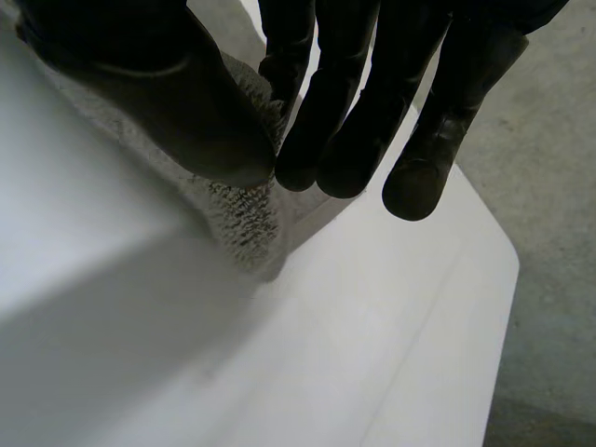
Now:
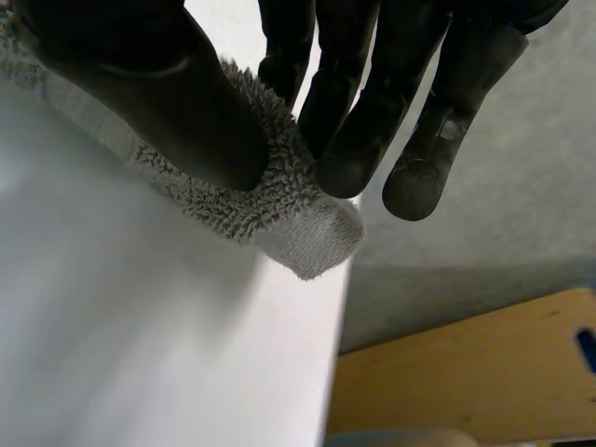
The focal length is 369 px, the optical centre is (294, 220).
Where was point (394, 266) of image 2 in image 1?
[530, 404]
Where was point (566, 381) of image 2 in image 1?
out of view
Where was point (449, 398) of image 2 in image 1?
out of view
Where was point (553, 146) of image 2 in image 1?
out of view
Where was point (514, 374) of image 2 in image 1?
out of view
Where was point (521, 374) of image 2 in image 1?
out of view
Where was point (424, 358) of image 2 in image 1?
out of view
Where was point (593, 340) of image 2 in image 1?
out of view
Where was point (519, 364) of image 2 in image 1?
out of view
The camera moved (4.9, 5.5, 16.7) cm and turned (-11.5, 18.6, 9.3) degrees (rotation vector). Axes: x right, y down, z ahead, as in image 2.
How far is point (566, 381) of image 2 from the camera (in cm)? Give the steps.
In image 1: out of view, so can't triangulate
Estimated depth ≈ 65.3 cm
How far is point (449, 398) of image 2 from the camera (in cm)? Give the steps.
In image 1: out of view, so can't triangulate
Estimated depth ≈ 75.8 cm
